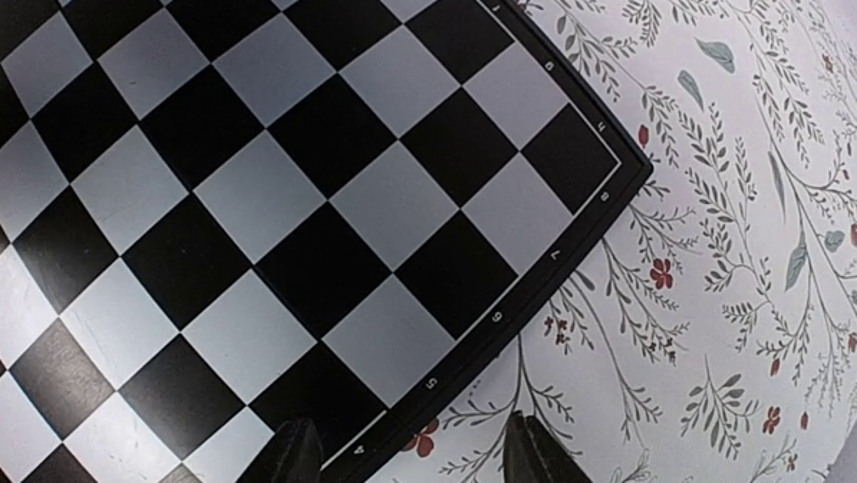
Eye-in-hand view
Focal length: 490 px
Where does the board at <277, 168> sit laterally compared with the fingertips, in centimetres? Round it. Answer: About 4 centimetres to the left, I think.
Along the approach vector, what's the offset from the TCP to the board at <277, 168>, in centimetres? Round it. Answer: Close to 8 centimetres.
